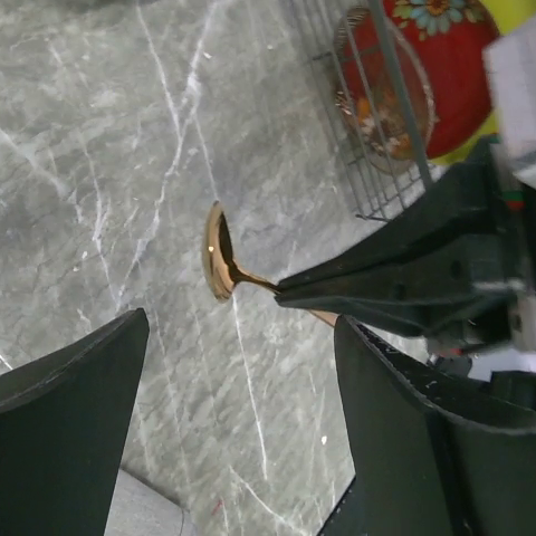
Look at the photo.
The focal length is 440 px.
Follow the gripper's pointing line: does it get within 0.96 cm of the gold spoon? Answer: no
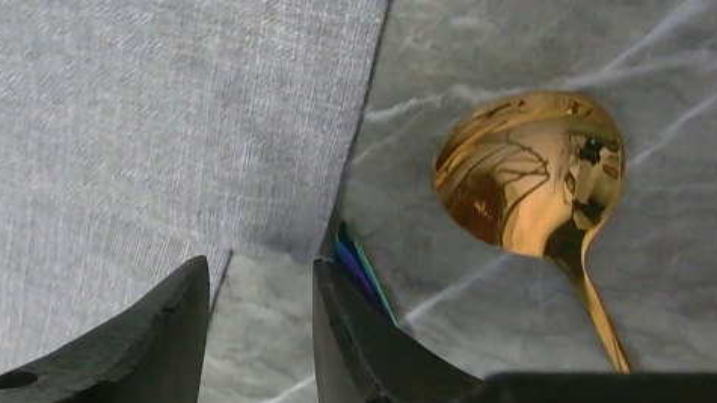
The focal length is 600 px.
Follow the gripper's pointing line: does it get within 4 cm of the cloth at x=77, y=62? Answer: no
